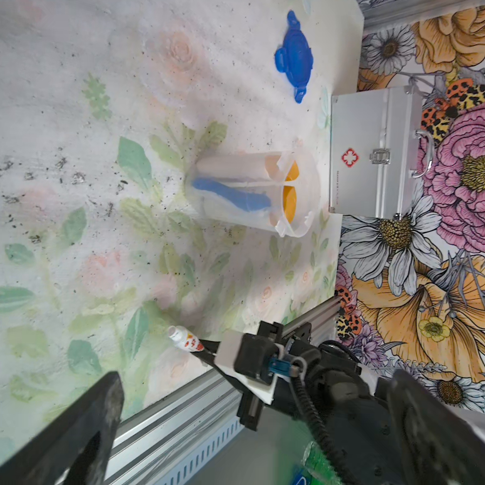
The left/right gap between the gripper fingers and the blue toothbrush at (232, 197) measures 2.8 cm left.
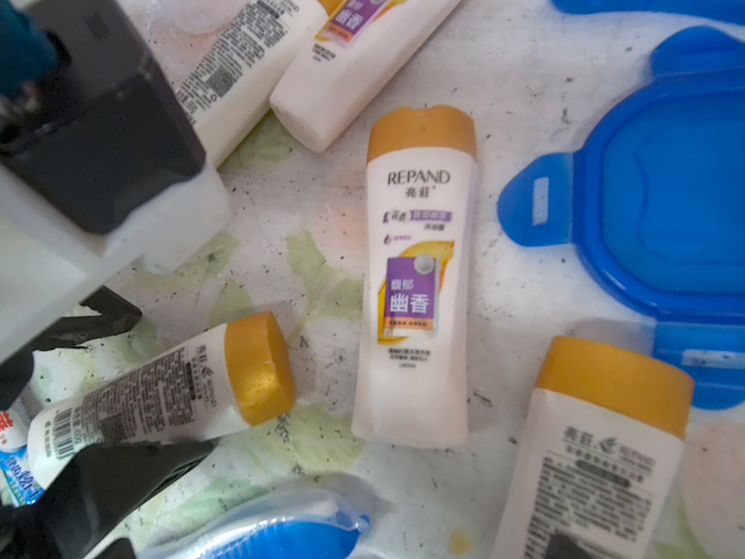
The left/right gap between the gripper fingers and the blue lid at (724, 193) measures 12.8 cm right.
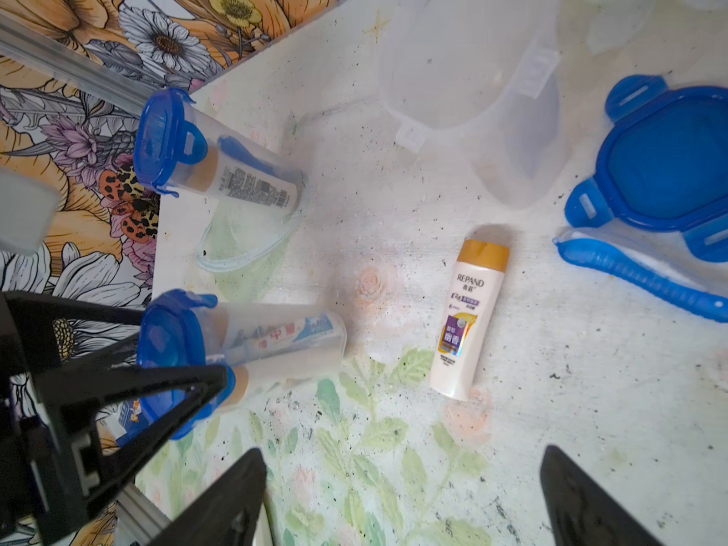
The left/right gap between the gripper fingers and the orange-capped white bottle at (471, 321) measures 5.4 cm right.
